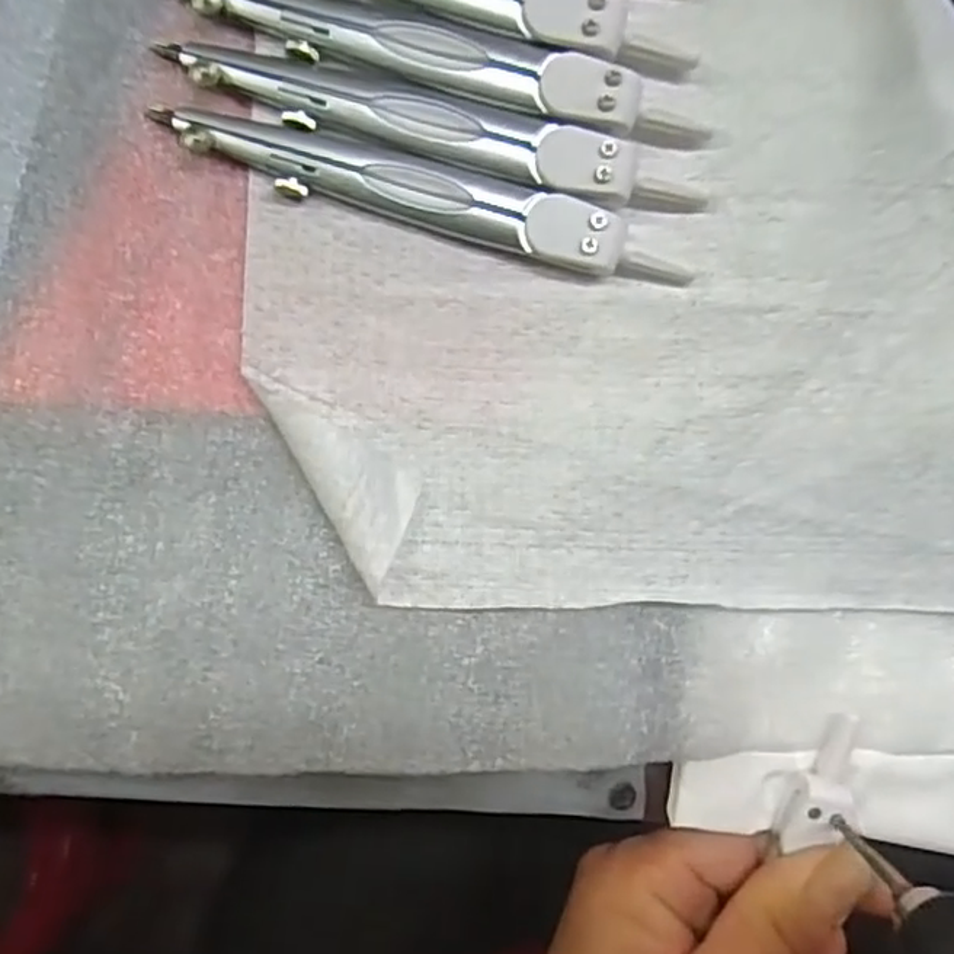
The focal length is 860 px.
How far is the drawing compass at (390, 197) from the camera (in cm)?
20.1
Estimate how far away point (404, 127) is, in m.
0.197
